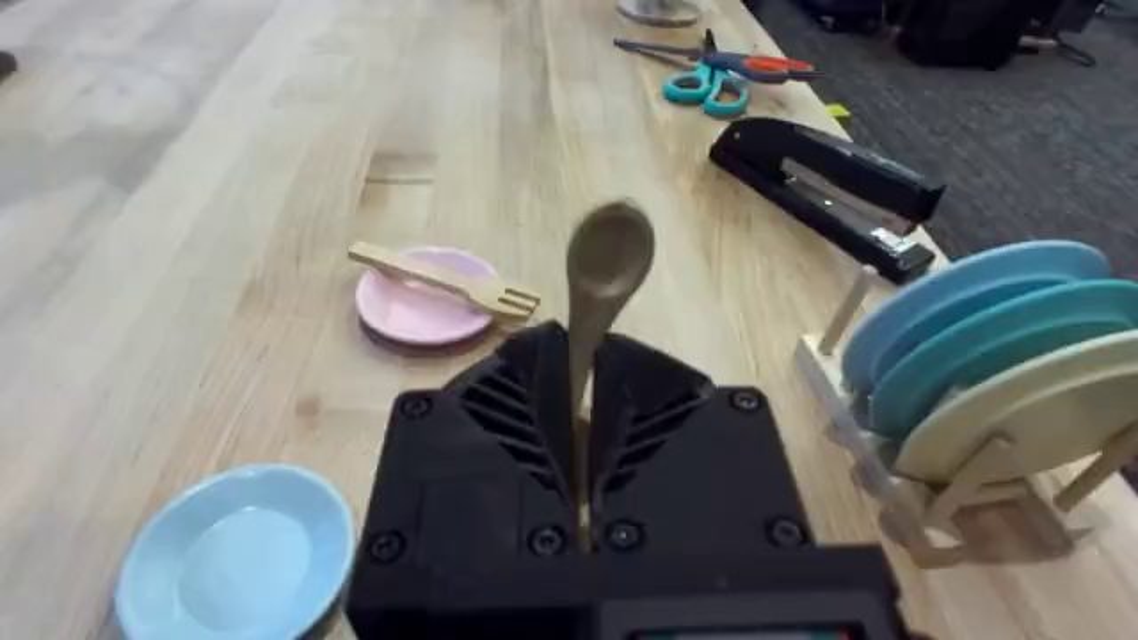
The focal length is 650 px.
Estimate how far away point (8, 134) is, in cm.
44.3
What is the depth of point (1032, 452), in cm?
25.7
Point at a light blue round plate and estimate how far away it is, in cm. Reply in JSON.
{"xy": [1025, 267], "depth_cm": 25.1}
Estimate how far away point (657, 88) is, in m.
0.62
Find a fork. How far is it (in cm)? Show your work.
Location: (504, 299)
Endpoints: (351, 248), (533, 309)
Span in the image = sqrt((533 - 351)^2 + (309 - 248)^2) = 192 px
Real span: about 11.0 cm
Depth = focal length * real span / span in the image = 650 * 11.0 / 192 = 37.2 cm
